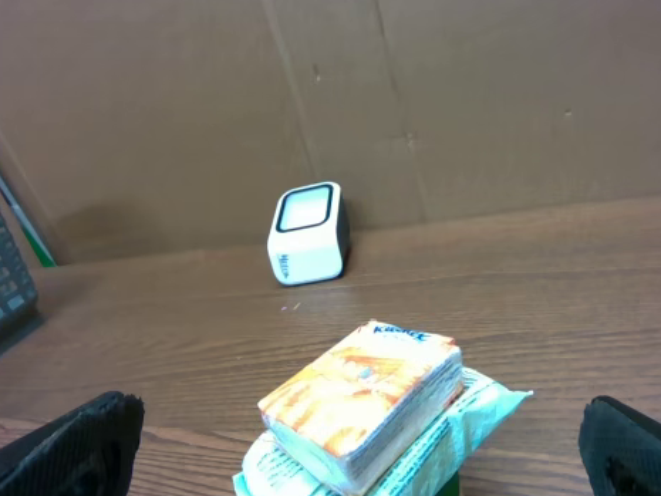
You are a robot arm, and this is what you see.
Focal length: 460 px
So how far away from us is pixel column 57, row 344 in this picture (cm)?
63.5
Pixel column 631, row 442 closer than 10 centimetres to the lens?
yes
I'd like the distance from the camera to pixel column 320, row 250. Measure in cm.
55.0
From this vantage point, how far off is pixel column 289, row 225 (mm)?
580
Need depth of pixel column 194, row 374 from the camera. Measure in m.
0.472
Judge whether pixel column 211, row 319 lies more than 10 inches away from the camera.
yes
